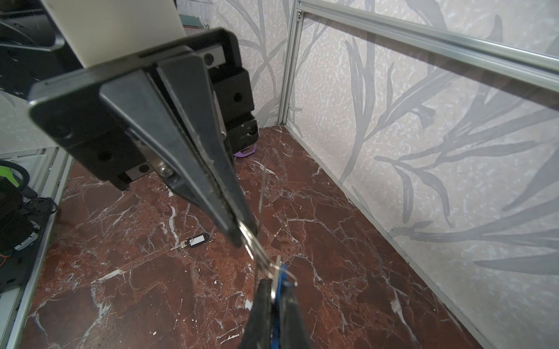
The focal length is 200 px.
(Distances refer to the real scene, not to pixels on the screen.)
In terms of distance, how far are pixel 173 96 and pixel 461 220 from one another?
20.98 inches

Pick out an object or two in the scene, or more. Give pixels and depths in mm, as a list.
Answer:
- blue tag (283,279): 88 mm

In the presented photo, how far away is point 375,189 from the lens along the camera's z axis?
55.1cm

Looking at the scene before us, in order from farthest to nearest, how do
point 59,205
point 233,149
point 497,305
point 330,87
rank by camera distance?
point 330,87 → point 59,205 → point 497,305 → point 233,149

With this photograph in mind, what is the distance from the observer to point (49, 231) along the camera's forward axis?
1.370 feet

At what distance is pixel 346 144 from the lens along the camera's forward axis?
613 millimetres

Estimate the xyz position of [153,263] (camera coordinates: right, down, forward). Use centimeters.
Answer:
(-24.2, 16.6, 40.1)

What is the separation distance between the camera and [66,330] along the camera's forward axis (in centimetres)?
31.4

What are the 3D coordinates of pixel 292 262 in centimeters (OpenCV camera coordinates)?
(4.5, 17.9, 43.4)

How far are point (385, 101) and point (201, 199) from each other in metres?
0.534

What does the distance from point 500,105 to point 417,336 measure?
0.401m

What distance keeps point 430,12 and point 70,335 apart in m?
0.810

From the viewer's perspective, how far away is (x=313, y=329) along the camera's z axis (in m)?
0.353

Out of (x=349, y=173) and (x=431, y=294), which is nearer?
(x=431, y=294)

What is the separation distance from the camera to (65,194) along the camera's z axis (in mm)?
489

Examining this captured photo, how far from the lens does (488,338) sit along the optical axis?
0.379 meters

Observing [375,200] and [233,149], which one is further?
[375,200]

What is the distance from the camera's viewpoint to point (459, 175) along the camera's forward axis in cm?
37.9
